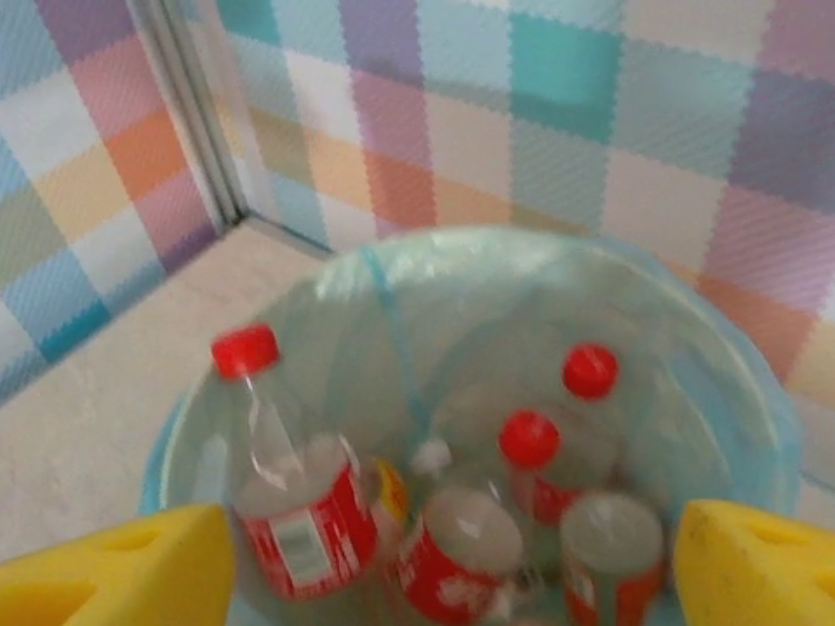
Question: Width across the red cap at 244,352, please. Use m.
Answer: Just about 0.029m.

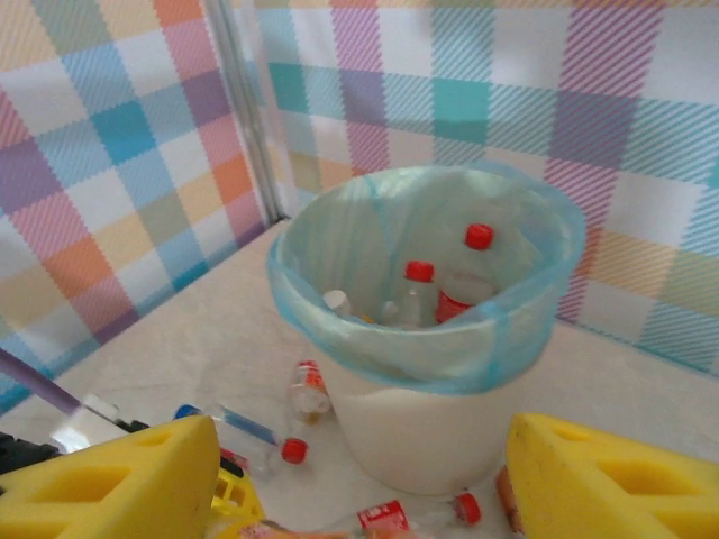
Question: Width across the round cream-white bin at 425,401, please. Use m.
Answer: Just about 0.246m.

